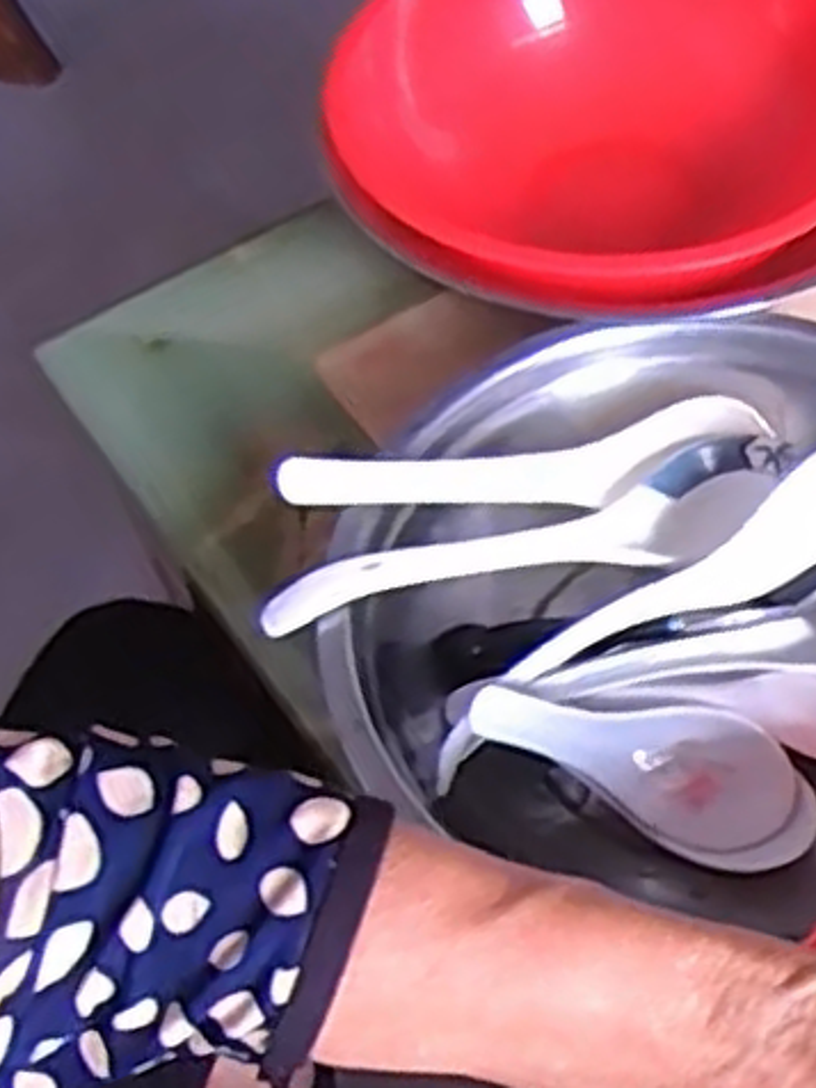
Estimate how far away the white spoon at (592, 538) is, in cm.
50.3
